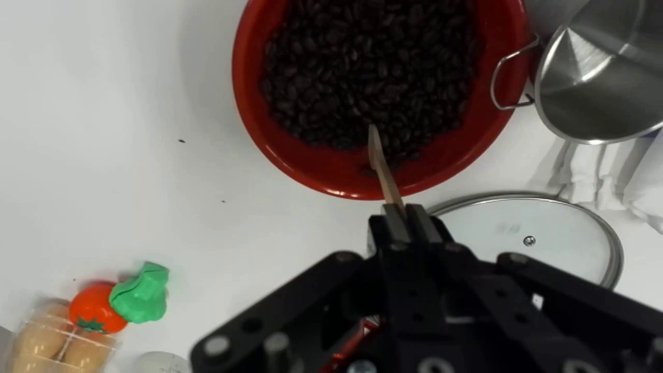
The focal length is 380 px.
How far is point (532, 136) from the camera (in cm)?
29.1
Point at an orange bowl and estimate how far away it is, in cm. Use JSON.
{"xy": [306, 173], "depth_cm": 26.6}
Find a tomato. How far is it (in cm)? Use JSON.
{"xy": [94, 303], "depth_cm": 39.8}
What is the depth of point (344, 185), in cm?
27.3
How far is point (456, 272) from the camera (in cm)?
11.7
